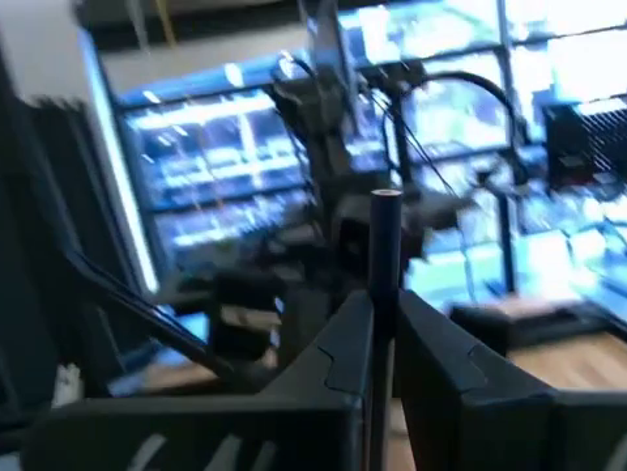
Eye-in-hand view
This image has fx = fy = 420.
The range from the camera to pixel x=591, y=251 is 3.24 metres.
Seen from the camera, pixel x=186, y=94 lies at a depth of 3.21 metres.
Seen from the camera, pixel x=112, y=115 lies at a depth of 3.29 metres.
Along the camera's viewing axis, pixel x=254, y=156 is 3.28 metres out.
